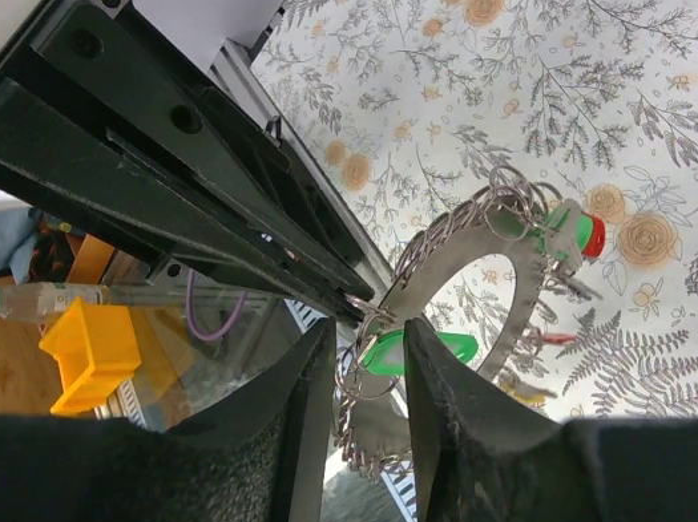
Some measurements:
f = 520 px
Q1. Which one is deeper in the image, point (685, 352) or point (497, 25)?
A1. point (497, 25)

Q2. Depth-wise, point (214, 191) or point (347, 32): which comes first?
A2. point (214, 191)

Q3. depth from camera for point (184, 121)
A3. 6.5 inches

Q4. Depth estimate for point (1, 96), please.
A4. 5.7 inches

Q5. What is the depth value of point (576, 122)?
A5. 16.1 inches

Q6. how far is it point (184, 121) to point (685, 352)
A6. 13.9 inches

